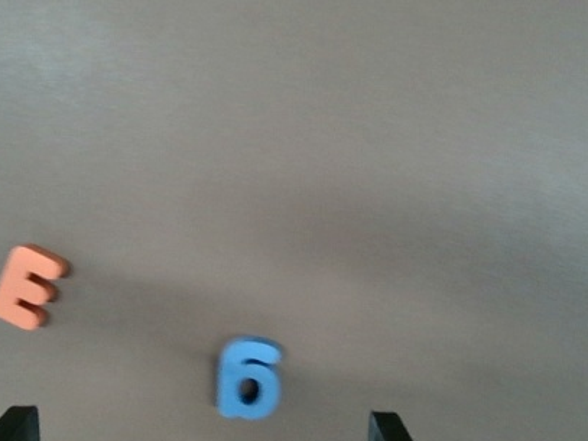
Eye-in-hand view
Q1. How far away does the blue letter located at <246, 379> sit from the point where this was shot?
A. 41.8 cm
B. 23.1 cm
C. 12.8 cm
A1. B. 23.1 cm

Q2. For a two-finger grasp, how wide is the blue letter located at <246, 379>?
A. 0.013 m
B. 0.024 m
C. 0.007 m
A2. B. 0.024 m

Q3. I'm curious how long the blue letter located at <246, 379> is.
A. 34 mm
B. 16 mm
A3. A. 34 mm

